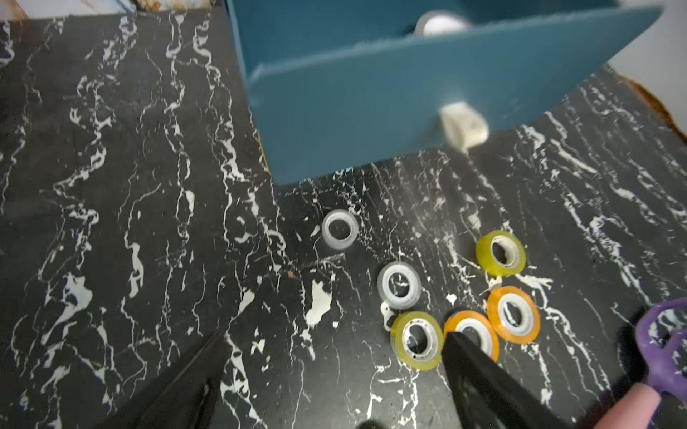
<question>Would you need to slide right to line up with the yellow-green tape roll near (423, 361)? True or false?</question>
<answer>True</answer>
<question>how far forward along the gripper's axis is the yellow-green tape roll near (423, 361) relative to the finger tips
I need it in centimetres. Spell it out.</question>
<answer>Eight centimetres</answer>
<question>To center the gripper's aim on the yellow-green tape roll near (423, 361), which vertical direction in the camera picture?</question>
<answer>Down</answer>
